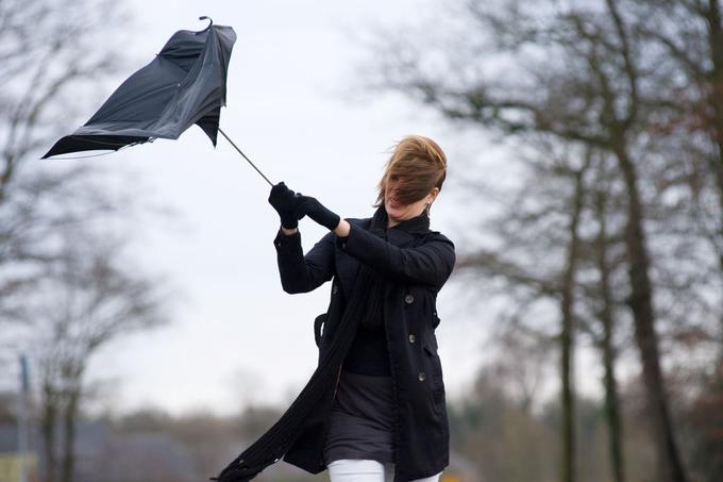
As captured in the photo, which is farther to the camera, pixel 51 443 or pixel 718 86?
pixel 51 443

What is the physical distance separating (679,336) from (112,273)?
77.9 feet

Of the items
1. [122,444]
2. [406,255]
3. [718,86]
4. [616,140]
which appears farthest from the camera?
[122,444]

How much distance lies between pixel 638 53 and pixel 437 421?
1736cm

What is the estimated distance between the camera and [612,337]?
2378cm

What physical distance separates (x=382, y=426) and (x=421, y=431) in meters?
0.15

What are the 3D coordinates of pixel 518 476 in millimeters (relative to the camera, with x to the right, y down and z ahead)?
(7388, 11069, 52719)

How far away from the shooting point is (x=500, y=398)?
199 feet

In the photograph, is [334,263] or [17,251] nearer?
[334,263]

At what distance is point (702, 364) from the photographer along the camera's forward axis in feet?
68.2

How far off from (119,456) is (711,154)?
6474 cm

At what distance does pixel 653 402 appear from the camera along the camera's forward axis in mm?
22297

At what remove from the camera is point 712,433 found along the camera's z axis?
830 inches

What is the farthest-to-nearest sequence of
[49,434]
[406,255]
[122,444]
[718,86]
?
[122,444] > [49,434] > [718,86] > [406,255]

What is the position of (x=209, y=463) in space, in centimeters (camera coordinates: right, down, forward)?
(-1027, 1507, 7588)

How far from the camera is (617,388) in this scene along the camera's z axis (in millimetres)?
27047

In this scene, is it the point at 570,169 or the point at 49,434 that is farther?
the point at 49,434

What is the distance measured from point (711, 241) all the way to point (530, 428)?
117 feet

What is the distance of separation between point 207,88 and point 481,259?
20542 mm

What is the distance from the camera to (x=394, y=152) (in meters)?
4.25

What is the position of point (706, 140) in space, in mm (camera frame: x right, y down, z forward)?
(5704, -1652, 18500)

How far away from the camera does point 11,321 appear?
24766 mm

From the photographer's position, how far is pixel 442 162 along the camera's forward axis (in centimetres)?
429
